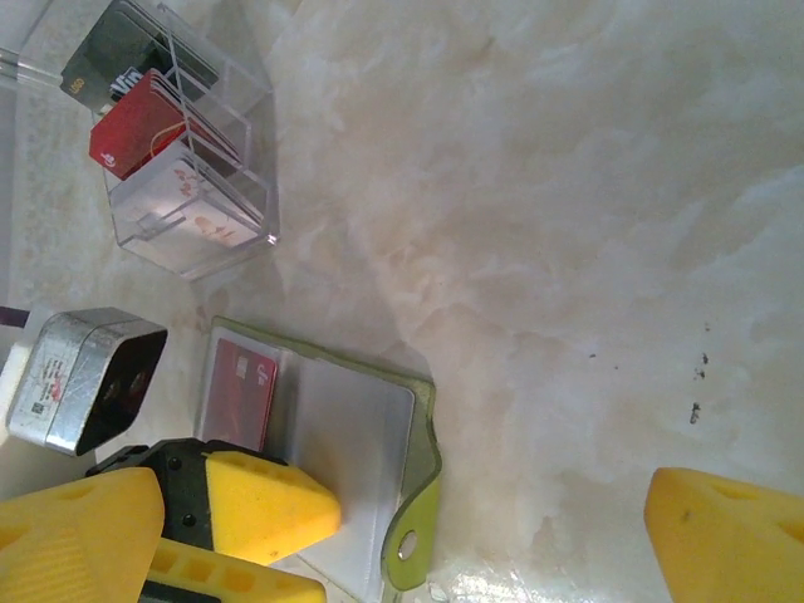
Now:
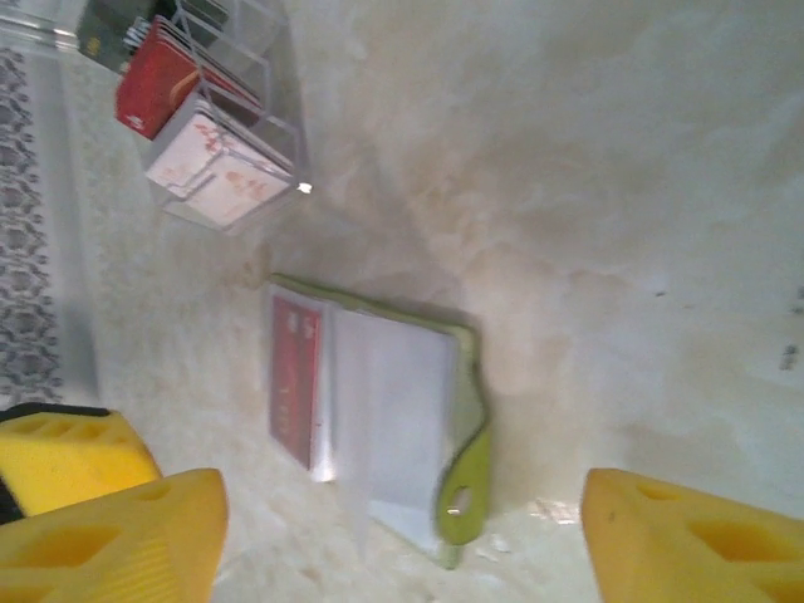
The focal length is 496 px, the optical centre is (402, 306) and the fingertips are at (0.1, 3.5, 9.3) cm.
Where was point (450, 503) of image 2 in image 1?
[400, 545]
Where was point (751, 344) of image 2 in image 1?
[665, 401]
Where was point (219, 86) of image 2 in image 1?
[202, 137]
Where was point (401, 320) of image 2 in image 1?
[361, 371]
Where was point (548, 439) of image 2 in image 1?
[489, 486]
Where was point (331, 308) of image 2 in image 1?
[289, 355]
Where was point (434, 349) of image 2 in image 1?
[393, 400]
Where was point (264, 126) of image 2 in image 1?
[239, 178]
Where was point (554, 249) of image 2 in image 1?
[504, 312]
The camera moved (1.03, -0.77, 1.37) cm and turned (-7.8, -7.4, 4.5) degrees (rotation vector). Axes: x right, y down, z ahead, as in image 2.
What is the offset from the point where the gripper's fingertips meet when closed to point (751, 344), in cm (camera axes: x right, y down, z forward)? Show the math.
In image 1: (665, 401)
Lens distortion: small
With the camera's turn undone = (665, 401) rotated by (7.8, 7.4, -4.5) degrees = (754, 312)
Parallax in y = 312 - 344 = -32 px
Pixels from centre = 312 - 306 = 6 px
Depth = (focal length * move down - pixels from centre * move ahead) / parallax = (496 * (-0.77) - 6 * 1.37) / (-32) = (-381.92 - 8.22) / (-32) = -390.14 / (-32) = 12.2 cm
Right of the camera = (x - centre x) * depth / focal length = (751 - 402) * 12.2 / 496 = 8.6 cm
Down from the camera = (y - centre y) * depth / focal length = (344 - 306) * 12.2 / 496 = 0.9 cm
Offset = (right, down, depth) - fingertips = (8.6, 0.9, 12.2) - (0.1, 3.5, 9.3) = (8.5, -2.6, 2.9) cm
Between the fingers? no
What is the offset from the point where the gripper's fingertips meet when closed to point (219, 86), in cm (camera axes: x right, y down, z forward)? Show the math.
In image 1: (202, 137)
Lens distortion: small
With the camera's turn undone = (202, 137) rotated by (7.8, 7.4, -4.5) degrees = (249, 82)
Parallax in x = 249 - 219 = 30 px
Pixels from centre = 249 - 402 = -153 px
Depth = (focal length * move right - pixels from centre * move ahead) / parallax = (496 * 1.03 - (-153) * 1.37) / 30 = (510.88 - (-209.61)) / 30 = 720.49 / 30 = 24.0 cm
Right of the camera: about -9.0 cm
Down from the camera: about -10.8 cm
Offset = (right, down, depth) - fingertips = (-9.0, -10.8, 24.0) - (0.1, 3.5, 9.3) = (-9.1, -14.3, 14.7) cm
Between the fingers? no
